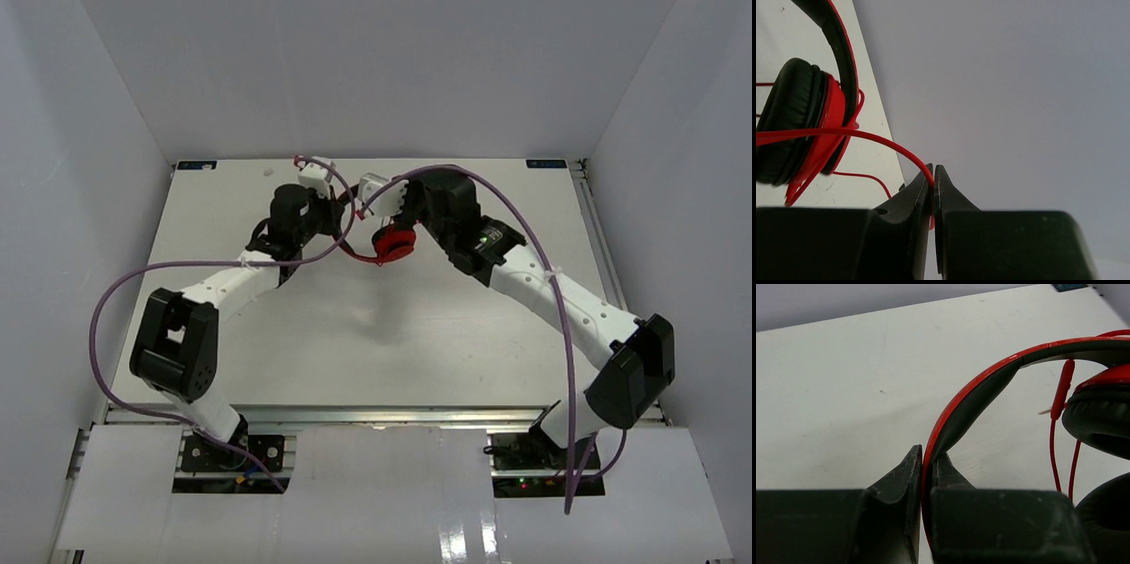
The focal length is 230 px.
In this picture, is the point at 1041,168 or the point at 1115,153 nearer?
the point at 1115,153

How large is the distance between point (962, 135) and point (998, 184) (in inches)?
6.54

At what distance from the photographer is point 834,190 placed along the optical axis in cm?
46.8

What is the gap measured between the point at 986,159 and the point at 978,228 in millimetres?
556

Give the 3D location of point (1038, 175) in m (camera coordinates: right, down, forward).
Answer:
(0.230, 0.078, 0.549)

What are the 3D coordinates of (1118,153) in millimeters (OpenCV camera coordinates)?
(356, 21, 459)

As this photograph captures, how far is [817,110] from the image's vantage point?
0.153m

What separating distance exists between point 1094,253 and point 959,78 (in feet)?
1.917

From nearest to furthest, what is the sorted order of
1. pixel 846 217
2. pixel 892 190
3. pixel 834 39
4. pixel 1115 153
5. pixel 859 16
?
pixel 846 217 → pixel 834 39 → pixel 1115 153 → pixel 859 16 → pixel 892 190

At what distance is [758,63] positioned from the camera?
0.332 metres

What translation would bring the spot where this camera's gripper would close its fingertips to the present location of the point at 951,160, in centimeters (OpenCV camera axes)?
(3.0, 3.0, 46.9)

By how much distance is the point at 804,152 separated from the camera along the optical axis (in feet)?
0.477

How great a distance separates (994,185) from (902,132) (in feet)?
0.947

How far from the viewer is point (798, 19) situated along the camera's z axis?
1.257ft

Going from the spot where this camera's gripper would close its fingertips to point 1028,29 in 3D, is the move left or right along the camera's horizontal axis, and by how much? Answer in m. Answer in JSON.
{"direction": "right", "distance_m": 0.159}

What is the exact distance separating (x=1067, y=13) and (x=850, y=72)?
14.97 inches

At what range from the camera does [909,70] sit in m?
0.534

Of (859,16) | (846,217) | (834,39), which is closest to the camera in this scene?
(846,217)

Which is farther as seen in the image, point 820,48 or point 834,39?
point 820,48

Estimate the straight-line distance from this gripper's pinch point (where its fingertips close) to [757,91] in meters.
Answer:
0.336

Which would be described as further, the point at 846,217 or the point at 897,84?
the point at 897,84

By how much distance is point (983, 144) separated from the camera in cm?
56.1

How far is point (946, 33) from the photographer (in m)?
0.465

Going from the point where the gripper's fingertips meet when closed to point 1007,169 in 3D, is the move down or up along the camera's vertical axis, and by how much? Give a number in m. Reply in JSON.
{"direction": "down", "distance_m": 0.050}

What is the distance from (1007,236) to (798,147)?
0.149 meters

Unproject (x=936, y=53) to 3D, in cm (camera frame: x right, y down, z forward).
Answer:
(-1.4, -19.3, 49.2)

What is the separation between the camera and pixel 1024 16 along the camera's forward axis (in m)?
0.402
